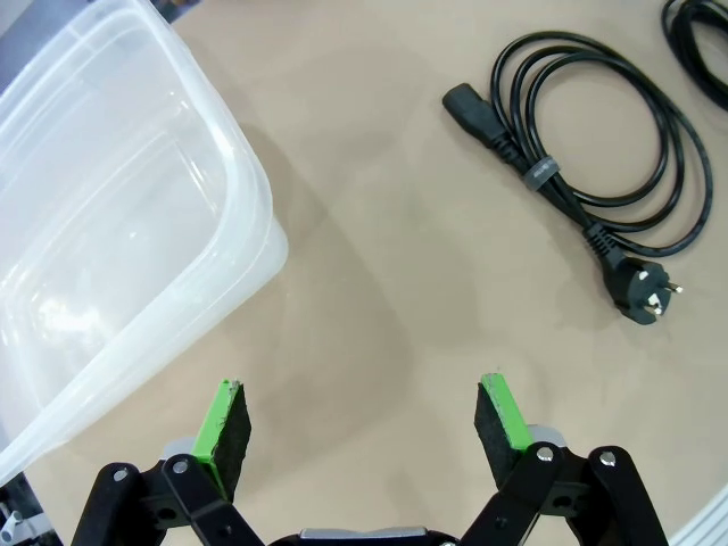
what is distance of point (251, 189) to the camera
Its depth is about 14.8 cm.
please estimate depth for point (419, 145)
Roughly 25.7 cm.
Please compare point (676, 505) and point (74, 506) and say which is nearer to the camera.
Point (676, 505) is closest.
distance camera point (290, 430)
The camera is 25.0 cm from point (290, 430).
